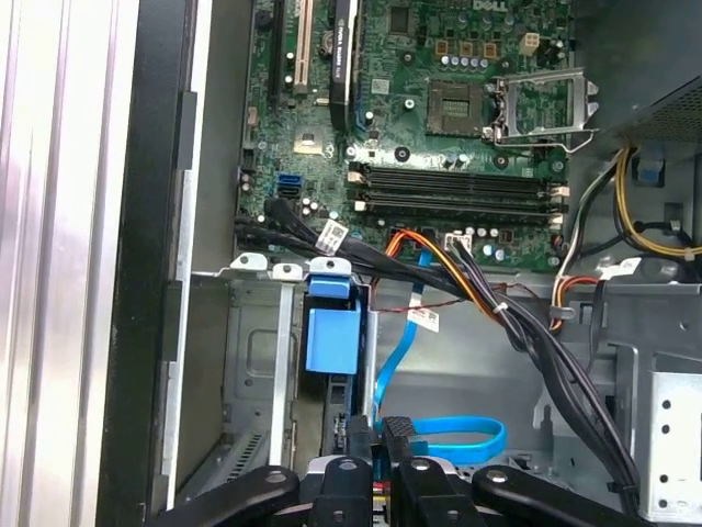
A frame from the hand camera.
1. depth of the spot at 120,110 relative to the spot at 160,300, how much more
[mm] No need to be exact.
About 181 mm further away.
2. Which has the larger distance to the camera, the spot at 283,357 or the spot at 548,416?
I think the spot at 548,416.
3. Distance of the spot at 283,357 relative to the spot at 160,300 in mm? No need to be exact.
Best guess: 54 mm.
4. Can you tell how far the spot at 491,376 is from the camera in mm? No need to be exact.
The camera is 340 mm from the spot at 491,376.
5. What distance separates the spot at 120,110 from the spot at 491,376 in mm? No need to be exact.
Just about 365 mm.
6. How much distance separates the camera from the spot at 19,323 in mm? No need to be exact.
Approximately 338 mm.
